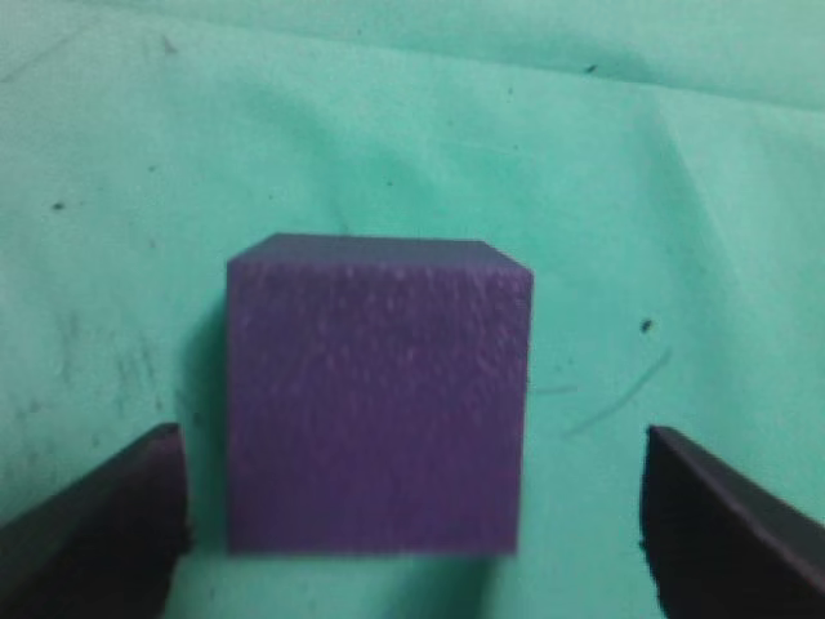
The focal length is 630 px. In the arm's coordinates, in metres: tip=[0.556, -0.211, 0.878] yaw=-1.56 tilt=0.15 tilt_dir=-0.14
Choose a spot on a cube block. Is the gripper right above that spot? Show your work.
Cube block: at (378, 410)
Going straight down, the gripper lands at: (409, 419)
Gap right in the picture ≈ -0.006 m
Gap up in the picture ≈ 0.002 m
Picture right, in the arm's axes = (cos(yaw), sin(yaw)) = (cos(-1.56), sin(-1.56)) = (0.011, -1.000)
Picture up, in the arm's axes = (-sin(yaw), cos(yaw)) = (1.000, 0.011)
Move = gap right · picture right + gap up · picture up = -0.006 · (0.011, -1.000) + 0.002 · (1.000, 0.011) = (0.002, 0.006) m
Target = tip + move = (0.556, -0.211) + (0.002, 0.006) = (0.558, -0.205) m
Distance to move = √(0.002² + 0.006²) = 0.006 m
Lined up (within 0.02 m)? 0.006 < 0.02, so yes
